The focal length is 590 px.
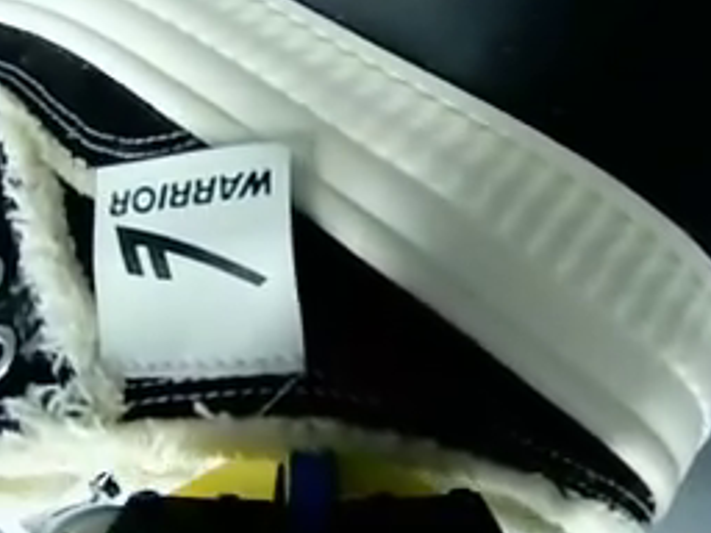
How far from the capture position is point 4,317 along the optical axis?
9.5cm

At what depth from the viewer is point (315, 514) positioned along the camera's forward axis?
0.270 ft

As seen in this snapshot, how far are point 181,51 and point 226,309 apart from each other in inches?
1.95

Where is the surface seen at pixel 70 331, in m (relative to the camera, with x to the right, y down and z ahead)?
(-0.047, 0.012, 0.089)

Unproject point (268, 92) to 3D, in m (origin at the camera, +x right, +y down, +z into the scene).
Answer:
(-0.015, -0.029, 0.095)

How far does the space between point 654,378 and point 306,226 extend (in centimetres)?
6.0

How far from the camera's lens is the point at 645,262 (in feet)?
0.28

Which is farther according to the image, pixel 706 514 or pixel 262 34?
pixel 706 514

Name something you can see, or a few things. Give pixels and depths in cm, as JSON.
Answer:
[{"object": "white ribbed sole", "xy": [479, 240], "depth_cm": 8.6}]

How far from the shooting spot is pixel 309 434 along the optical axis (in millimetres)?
83

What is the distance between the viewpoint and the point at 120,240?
90 millimetres

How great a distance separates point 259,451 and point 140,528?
0.85 inches

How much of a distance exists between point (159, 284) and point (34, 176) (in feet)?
0.14

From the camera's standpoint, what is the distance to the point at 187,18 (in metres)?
0.10

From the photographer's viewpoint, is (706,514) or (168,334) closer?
(168,334)

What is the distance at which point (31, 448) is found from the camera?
82 millimetres

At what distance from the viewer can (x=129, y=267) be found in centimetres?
9.0
